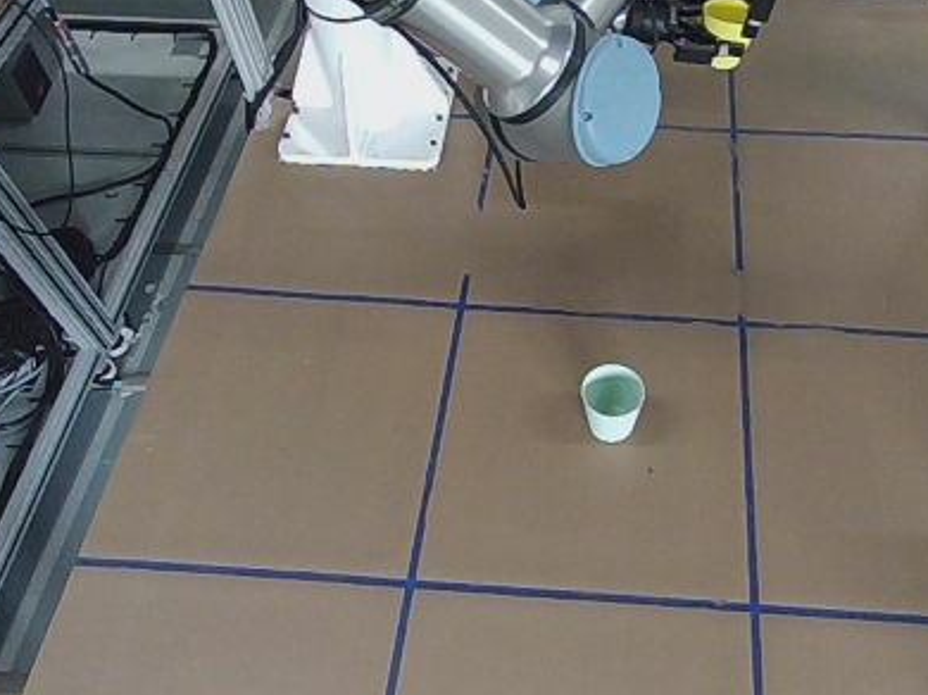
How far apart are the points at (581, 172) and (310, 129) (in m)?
0.45
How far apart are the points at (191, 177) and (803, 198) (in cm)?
187.2
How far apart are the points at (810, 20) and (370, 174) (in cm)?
86.4
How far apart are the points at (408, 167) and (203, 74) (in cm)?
155.8
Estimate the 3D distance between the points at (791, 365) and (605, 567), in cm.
38.4
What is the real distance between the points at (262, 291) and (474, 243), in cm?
31.3
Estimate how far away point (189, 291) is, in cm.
125.8
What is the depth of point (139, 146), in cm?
246.1
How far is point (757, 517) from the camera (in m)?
1.07
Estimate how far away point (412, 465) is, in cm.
110.9
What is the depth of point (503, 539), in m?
1.05
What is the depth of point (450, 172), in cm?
140.4
